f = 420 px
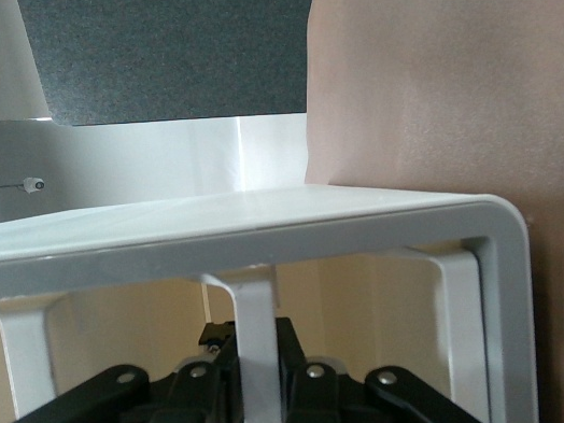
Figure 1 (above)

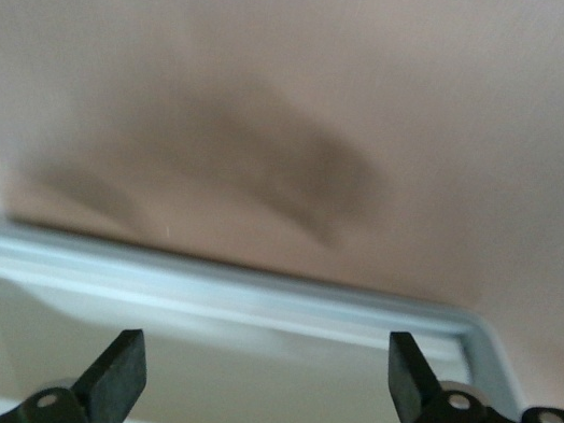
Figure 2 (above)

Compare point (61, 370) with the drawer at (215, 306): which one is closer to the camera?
the drawer at (215, 306)
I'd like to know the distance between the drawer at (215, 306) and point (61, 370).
~117 millimetres
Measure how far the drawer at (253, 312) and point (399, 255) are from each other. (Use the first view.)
~54 millimetres
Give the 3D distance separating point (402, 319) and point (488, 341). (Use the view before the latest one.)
~48 millimetres
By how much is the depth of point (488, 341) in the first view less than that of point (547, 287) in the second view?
73 millimetres
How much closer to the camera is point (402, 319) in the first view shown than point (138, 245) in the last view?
44 millimetres
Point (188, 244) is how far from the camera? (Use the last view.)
~220 millimetres
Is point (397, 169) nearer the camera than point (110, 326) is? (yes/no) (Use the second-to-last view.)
no
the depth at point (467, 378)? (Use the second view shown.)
~205 millimetres
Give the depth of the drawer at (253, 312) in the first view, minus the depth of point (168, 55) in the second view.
-36 millimetres
